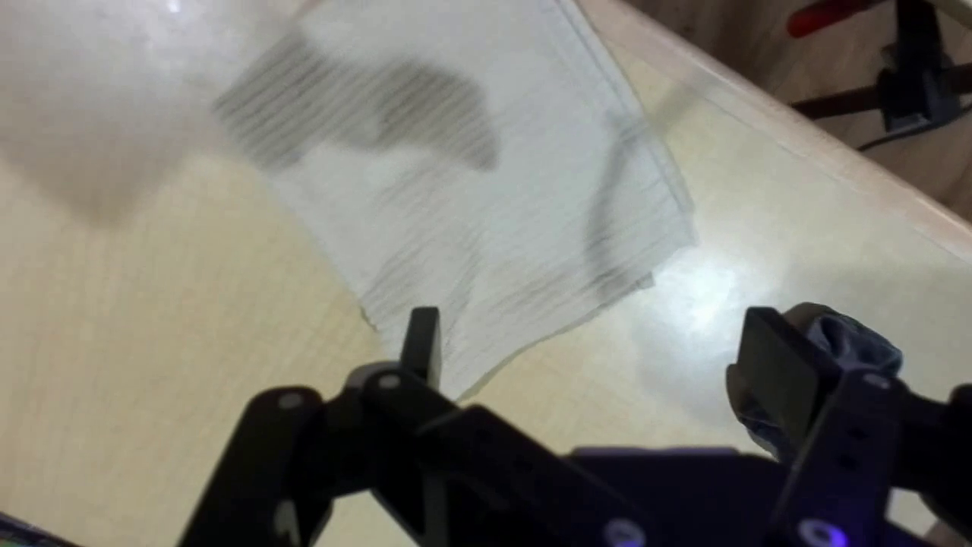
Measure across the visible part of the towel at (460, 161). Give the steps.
True size ≈ 19.2 cm
Edges: (330, 257), (608, 53)
Size in pixels = √((608 − 330)² + (257 − 53)²) = 345 px
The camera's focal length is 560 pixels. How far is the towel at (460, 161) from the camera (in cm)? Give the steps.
Depth = focal length × true size ÷ size in pixels = 560 × 19.2 ÷ 345 = 31.2 cm
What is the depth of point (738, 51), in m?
1.028
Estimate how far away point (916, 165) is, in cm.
114.5
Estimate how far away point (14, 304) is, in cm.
33.3
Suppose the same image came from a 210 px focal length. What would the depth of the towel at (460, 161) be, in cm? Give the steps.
Depth = focal length × true size ÷ size in pixels = 210 × 19.2 ÷ 345 = 11.7 cm
